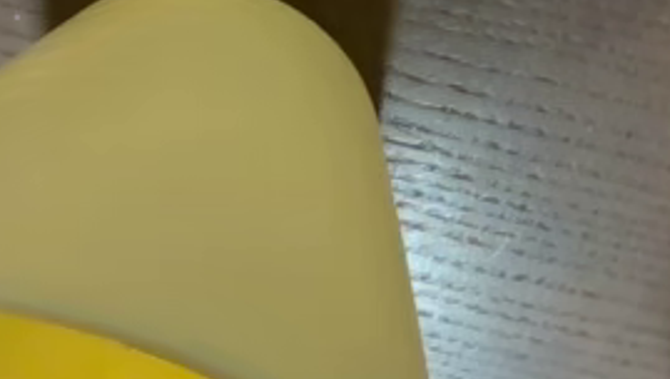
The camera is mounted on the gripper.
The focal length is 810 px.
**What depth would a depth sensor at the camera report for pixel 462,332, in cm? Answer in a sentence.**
I'd say 16 cm.

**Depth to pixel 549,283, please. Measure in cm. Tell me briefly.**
15 cm from the camera.

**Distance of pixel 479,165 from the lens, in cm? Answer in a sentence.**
Pixel 479,165 sits about 14 cm away.

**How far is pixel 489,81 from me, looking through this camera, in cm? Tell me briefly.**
13 cm from the camera.

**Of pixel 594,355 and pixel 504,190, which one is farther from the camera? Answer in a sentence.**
I think pixel 594,355.

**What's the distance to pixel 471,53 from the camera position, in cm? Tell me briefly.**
Roughly 13 cm from the viewpoint.

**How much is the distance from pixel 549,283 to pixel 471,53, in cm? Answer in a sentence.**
The distance is about 5 cm.

